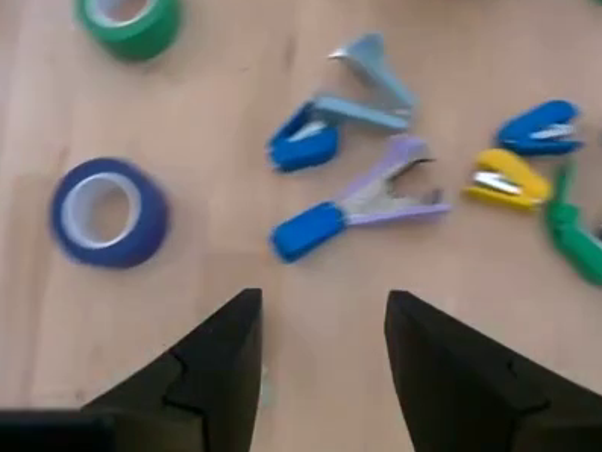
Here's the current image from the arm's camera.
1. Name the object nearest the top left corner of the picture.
A roll of green tape
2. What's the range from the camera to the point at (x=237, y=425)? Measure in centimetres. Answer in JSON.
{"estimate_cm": 7.6}
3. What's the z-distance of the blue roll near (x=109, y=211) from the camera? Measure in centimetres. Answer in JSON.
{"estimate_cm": 29.0}
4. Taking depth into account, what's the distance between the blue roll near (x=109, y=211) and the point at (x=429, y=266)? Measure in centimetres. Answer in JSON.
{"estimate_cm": 18.7}
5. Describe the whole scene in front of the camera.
Two rolls of tape, one green and one blue, lie on the left of a light wooden surface. Small blue, yellow and green tools are spread across the middle and right, including a purple one with a blue end and a light blue-grey one with a blue end. Two dark gripper fingers reach in from the bottom edge.
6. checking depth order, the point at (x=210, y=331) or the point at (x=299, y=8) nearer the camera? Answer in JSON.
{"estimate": "point at (x=210, y=331)"}
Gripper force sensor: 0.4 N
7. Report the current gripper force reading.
0.4 N
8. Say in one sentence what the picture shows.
A robot gripper is held above a wooden surface scattered with tape rolls and small colourful tools.
